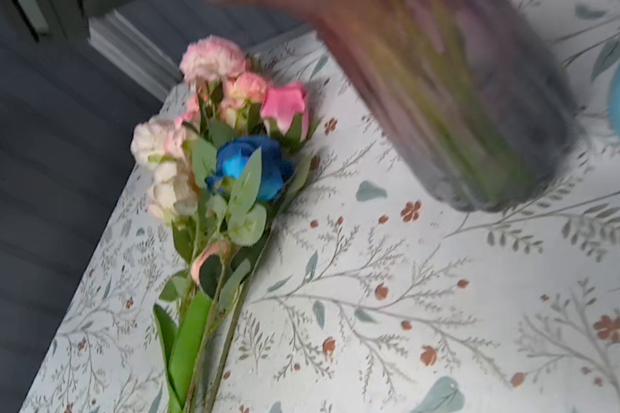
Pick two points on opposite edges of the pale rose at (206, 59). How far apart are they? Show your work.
Physical size ≈ 6.9 cm
Endpoints: (180, 62), (244, 55)
Size in pixels = √((244 - 180)² + (62 - 55)²) = 64 px
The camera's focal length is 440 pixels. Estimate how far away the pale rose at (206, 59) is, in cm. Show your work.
Depth = focal length × physical size / size in pixels = 440 × 6.9 / 64 = 47.4 cm
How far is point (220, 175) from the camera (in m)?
0.379
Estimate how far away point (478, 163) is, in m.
0.230
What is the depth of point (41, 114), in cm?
64.8
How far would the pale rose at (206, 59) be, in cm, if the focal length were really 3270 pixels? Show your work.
Depth = focal length × physical size / size in pixels = 3270 × 6.9 / 64 = 352.5 cm
